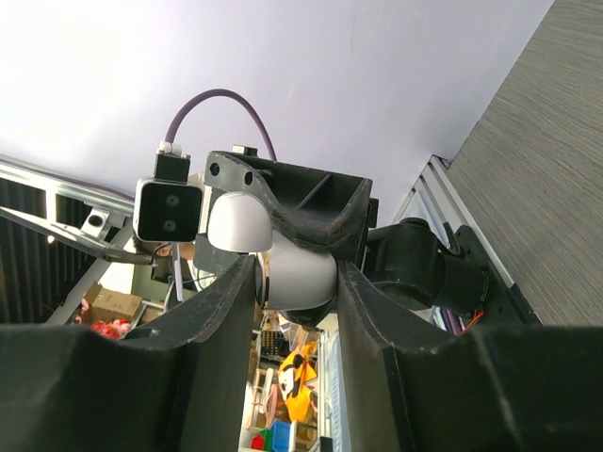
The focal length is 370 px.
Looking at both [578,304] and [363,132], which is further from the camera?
[363,132]

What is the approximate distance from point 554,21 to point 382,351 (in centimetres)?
56.9

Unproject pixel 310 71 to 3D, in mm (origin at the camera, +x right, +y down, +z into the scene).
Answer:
(12, -252, 599)

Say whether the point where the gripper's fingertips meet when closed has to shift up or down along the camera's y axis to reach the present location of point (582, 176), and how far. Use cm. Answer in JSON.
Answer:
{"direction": "up", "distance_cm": 6.5}

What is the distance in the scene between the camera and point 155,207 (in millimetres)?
252

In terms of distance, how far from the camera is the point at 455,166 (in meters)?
0.584

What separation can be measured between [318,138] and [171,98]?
10.42 inches

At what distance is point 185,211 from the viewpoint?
25.9 cm

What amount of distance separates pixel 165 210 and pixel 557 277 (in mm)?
349

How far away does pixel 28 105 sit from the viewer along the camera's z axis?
2.148ft

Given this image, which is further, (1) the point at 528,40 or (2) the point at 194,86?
(2) the point at 194,86

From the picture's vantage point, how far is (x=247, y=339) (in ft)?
0.396

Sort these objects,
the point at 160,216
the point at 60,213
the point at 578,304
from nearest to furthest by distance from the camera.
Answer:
the point at 160,216, the point at 578,304, the point at 60,213

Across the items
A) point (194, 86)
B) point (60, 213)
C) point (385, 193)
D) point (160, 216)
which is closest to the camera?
point (160, 216)

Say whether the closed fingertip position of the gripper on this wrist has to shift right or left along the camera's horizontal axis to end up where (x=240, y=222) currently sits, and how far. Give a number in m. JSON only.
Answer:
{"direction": "left", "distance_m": 0.020}

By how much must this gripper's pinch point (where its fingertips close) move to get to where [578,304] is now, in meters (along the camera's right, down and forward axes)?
(0.239, 0.050, 0.162)

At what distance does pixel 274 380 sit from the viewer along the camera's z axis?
3.447 metres

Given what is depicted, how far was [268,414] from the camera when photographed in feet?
9.489

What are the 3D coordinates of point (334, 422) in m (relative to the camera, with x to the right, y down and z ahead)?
(0.061, 0.389, 0.725)

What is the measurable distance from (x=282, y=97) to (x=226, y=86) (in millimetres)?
95

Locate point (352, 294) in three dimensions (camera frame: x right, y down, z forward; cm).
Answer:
(1.4, 1.9, 10.5)

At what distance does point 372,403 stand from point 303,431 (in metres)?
2.695

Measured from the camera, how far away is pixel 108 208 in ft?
2.385

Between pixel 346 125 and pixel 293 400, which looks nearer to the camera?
pixel 346 125

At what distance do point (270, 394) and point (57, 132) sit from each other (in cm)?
290.2

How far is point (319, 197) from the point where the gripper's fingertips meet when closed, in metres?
0.055

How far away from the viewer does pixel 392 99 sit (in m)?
0.619
